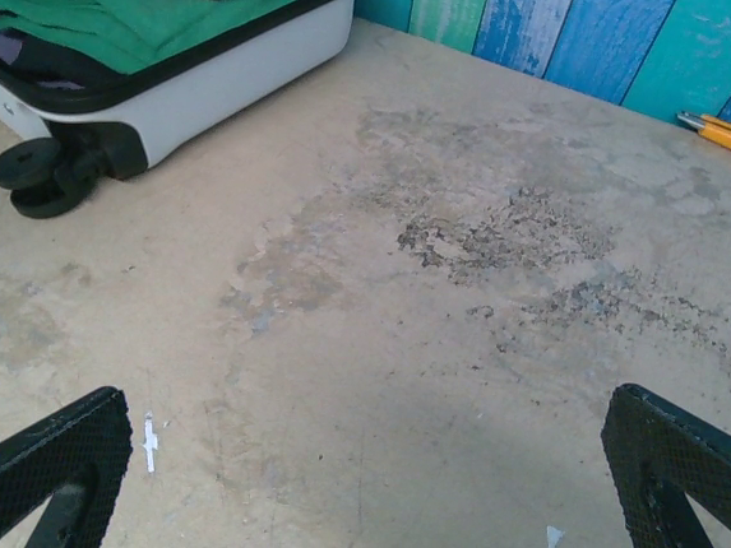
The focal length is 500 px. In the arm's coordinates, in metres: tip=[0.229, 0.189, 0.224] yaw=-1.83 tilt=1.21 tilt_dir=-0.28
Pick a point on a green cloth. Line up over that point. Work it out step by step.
Green cloth: pixel (116, 18)
Where the gripper would land: below the picture
Gap right in the picture ≈ -0.205 m
Gap up in the picture ≈ 0.380 m
Picture right, in the arm's axes = (cos(yaw), sin(yaw)) = (cos(-1.83), sin(-1.83)) = (-0.256, -0.967)
Picture up, in the arm's axes = (-sin(yaw), cos(yaw)) = (0.967, -0.256)
Move = gap right × picture right + gap up × picture up = -0.205 × (-0.256, -0.967) + 0.380 × (0.967, -0.256) = (0.420, 0.101) m
Target = tip + move = (0.229, 0.189) + (0.420, 0.101) = (0.649, 0.290) m
Distance to move = √(0.420² + 0.101²) = 0.432 m
Lined up before the move (within 0.02 m)? 0.432 ≥ 0.02, so no
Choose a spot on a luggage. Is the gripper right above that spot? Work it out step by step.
Luggage: pixel (212, 77)
Where the gripper would land: below the picture
Gap right in the picture ≈ -0.127 m
Gap up in the picture ≈ 0.358 m
Picture right, in the arm's axes = (cos(yaw), sin(yaw)) = (cos(-1.83), sin(-1.83)) = (-0.256, -0.967)
Picture up, in the arm's axes = (-sin(yaw), cos(yaw)) = (0.967, -0.256)
Move = gap right × picture right + gap up × picture up = -0.127 × (-0.256, -0.967) + 0.358 × (0.967, -0.256) = (0.379, 0.031) m
Target = tip + move = (0.229, 0.189) + (0.379, 0.031) = (0.608, 0.220) m
Distance to move = √(0.379² + 0.031²) = 0.380 m
Lined up (within 0.02 m)? 0.380 ≥ 0.02, so no
